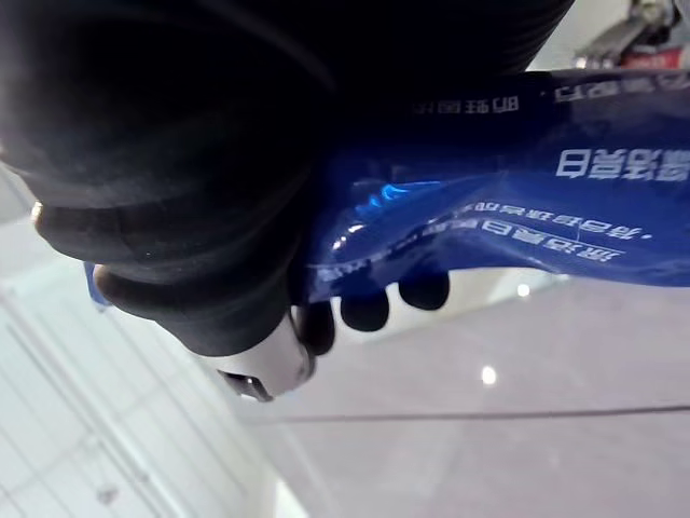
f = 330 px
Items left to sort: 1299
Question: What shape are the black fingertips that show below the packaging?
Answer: Rounded

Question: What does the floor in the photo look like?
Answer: Shiny, pale grey tiles

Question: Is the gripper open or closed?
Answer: The gripper is closed around the item it's holding.

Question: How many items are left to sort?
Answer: 1299 items

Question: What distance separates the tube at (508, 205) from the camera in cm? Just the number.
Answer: 7.2

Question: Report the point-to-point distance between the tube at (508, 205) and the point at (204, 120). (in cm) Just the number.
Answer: 6.3

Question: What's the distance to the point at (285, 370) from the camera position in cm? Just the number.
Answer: 10.2

